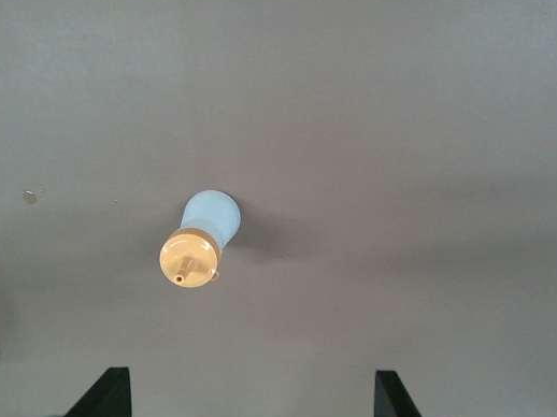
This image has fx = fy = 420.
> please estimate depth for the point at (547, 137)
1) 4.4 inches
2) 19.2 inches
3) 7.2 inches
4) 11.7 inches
2
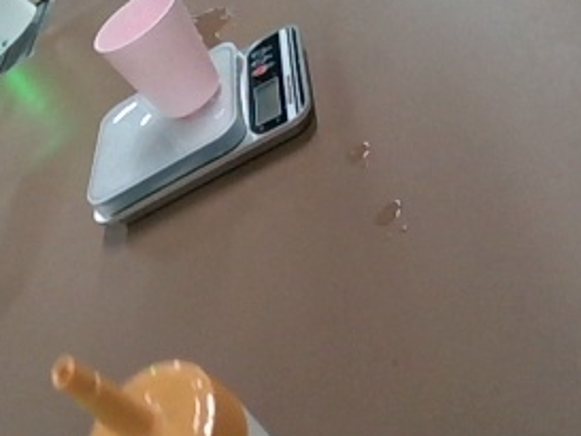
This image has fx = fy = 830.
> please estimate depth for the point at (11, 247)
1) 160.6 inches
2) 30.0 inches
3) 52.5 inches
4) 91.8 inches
2
